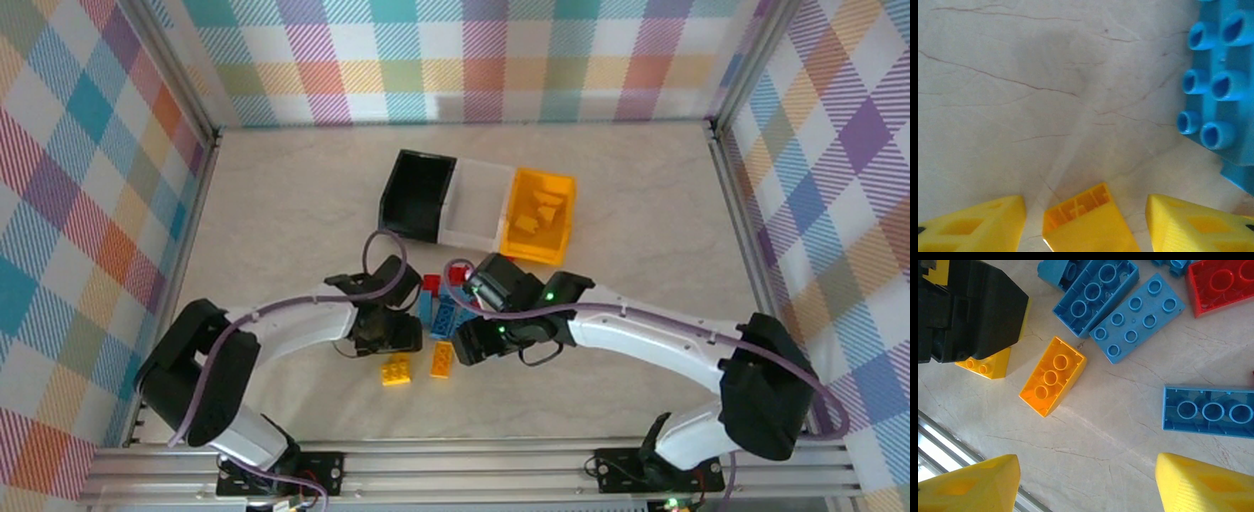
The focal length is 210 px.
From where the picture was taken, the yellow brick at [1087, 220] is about 8.1 cm away.
